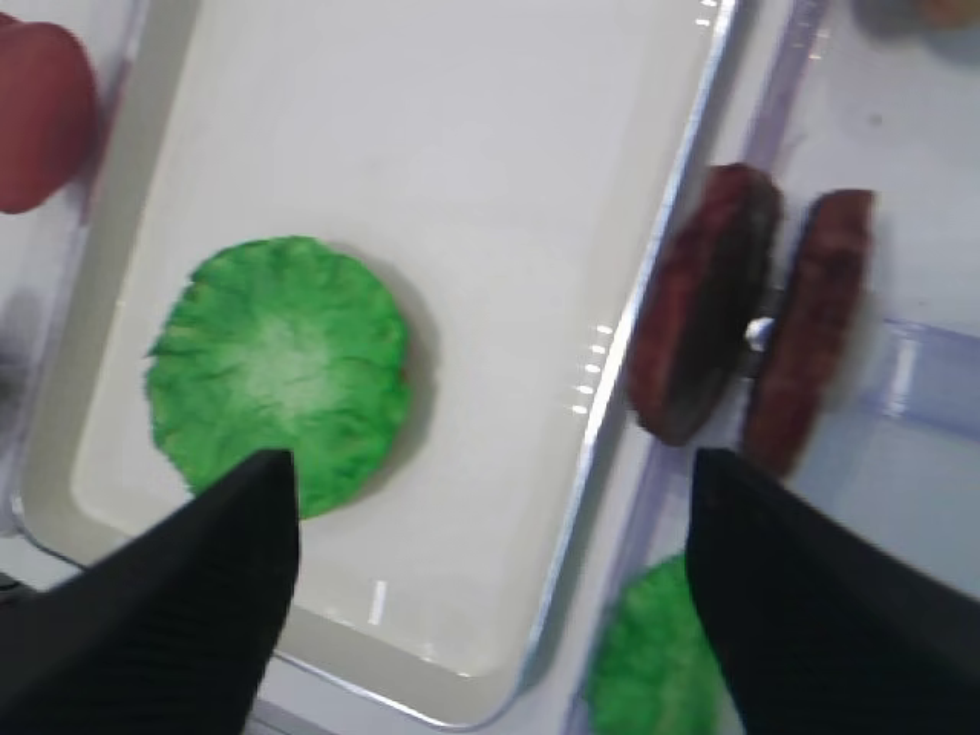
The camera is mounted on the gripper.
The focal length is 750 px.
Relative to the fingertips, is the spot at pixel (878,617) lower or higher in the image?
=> lower
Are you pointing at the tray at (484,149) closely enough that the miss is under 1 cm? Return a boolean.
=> false
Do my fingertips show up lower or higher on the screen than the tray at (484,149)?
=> lower
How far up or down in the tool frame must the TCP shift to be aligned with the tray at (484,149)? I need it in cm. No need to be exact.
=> up 3 cm
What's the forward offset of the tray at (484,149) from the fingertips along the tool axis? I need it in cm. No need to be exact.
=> 22 cm
